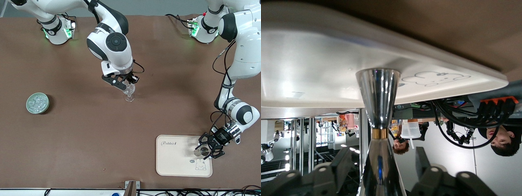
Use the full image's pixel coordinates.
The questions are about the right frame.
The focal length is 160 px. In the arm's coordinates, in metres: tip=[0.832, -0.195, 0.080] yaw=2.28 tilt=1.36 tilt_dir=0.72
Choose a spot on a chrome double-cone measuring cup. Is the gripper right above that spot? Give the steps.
Chrome double-cone measuring cup: at (379, 96)
Going straight down, the gripper lands at: (378, 81)
Offset right in the image ≈ 0.003 m
Offset up in the image ≈ 0.037 m, after correcting for the viewing angle (in raw pixels, the point is below the landing spot)
Image right, in the arm's axes = (cos(yaw), sin(yaw)) = (cos(2.28), sin(2.28)) = (-0.651, 0.759)
Image up, in the arm's axes = (-sin(yaw), cos(yaw)) = (-0.759, -0.651)
Move = offset right * image right + offset up * image up = 0.003 * (-0.651, 0.759) + 0.037 * (-0.759, -0.651) = (-0.030, -0.022) m
Goal = tip + move = (0.832, -0.195) + (-0.030, -0.022) = (0.802, -0.217) m
Length of the move = sqrt((-0.030)^2 + (-0.022)^2) = 0.037 m
Lined up (within 0.02 m)? 0.037 >= 0.02, so no
